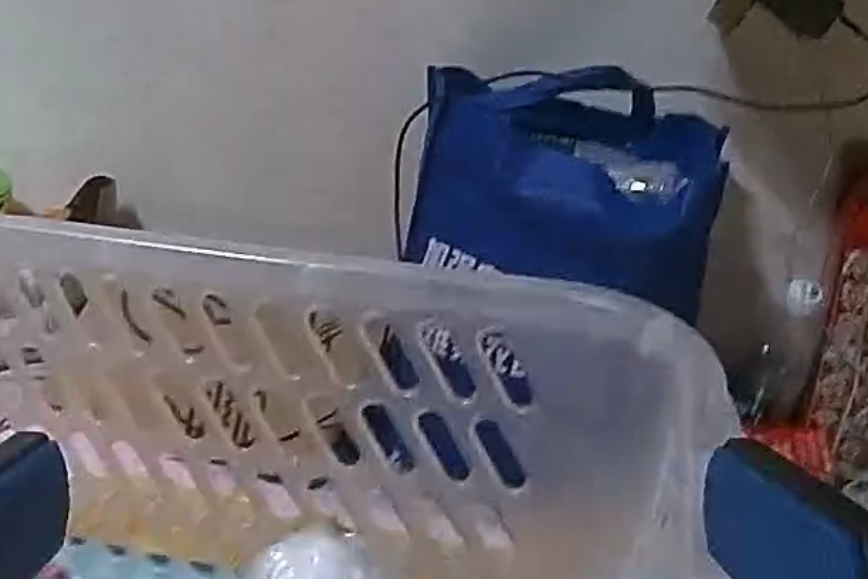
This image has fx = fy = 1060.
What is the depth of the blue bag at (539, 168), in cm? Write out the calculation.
Actual size ≈ 24.4 cm
Edge pixels: (426, 143), (716, 208)
Size in pixels = sqrt((716 - 426)^2 + (208 - 143)^2) = 297 px
Depth = focal length * actual size / size in pixels = 1060 * 24.4 / 297 = 87.1 cm
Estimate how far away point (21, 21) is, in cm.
104.8
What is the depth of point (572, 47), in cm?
91.5
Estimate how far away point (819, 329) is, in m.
0.900
